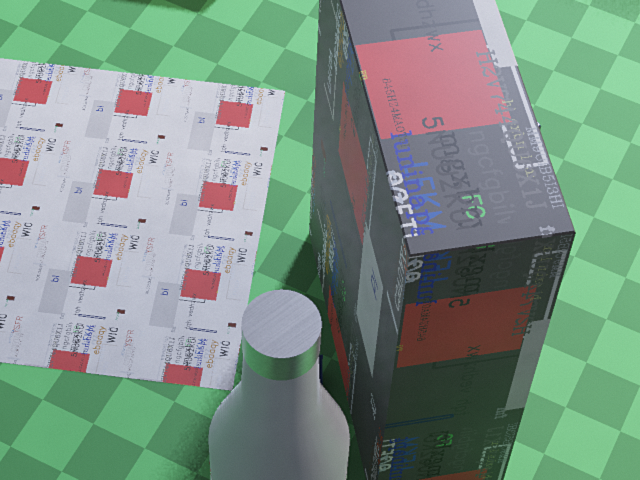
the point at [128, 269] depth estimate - 86.8 cm
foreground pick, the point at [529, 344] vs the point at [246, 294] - The point at [529, 344]
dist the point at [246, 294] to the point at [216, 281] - 1.9 cm
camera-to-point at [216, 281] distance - 86.5 cm
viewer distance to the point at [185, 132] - 92.4 cm
